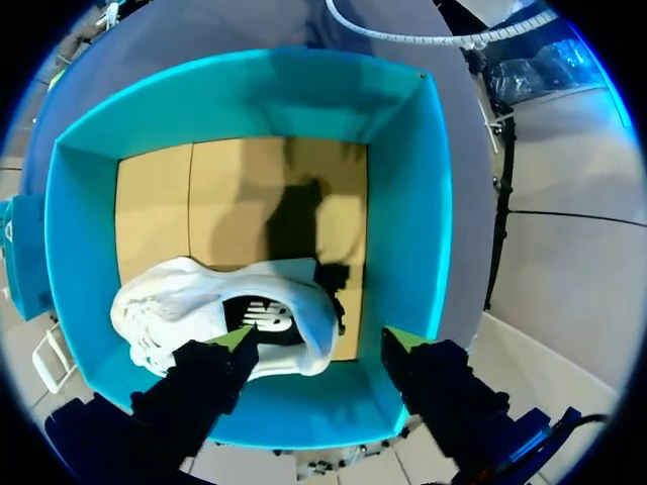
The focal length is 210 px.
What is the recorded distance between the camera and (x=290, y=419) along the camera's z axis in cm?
15.1

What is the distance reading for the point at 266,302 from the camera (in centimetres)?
20.1

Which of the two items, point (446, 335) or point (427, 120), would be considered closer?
point (427, 120)

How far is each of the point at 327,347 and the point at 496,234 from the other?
1.550 meters

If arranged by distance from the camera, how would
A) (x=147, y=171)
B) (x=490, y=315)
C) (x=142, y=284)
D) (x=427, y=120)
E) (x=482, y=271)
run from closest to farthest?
(x=427, y=120) → (x=142, y=284) → (x=147, y=171) → (x=482, y=271) → (x=490, y=315)

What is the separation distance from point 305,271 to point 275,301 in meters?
0.044

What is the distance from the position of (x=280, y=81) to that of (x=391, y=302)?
7.76 inches

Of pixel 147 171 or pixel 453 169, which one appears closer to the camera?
pixel 147 171

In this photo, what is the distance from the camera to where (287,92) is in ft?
0.426

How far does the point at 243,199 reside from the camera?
22.4cm

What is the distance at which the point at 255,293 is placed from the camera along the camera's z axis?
0.497 feet

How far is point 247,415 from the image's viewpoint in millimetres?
149

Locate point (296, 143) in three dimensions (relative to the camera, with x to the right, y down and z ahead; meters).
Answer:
(-0.028, -0.118, 0.223)

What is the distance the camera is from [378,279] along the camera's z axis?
0.681 ft

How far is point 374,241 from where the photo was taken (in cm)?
22.0

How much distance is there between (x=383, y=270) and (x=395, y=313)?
0.151 ft

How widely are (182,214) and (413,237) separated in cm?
24.6

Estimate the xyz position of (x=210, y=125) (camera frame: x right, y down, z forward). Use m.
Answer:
(-0.113, -0.125, 0.172)

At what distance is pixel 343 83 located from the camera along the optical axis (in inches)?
4.60

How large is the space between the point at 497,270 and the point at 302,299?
151.6 cm

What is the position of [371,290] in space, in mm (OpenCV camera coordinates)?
(55, 47, 226)

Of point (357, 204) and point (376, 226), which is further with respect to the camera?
point (357, 204)

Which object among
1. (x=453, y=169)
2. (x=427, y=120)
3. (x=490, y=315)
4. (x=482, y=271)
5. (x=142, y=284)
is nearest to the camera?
(x=427, y=120)
